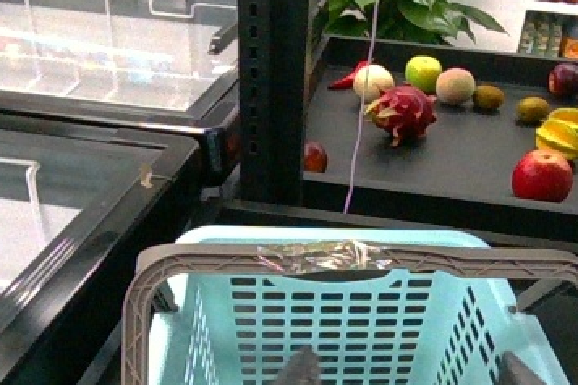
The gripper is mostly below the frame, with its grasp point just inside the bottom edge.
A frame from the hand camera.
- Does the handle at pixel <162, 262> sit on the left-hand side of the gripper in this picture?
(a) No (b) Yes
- (b) Yes
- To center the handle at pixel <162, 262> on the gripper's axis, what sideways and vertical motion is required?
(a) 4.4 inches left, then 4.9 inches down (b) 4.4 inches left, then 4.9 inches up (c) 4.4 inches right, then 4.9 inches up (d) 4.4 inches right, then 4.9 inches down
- (a) 4.4 inches left, then 4.9 inches down
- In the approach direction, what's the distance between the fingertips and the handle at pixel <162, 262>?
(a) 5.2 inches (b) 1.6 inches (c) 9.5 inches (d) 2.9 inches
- (c) 9.5 inches
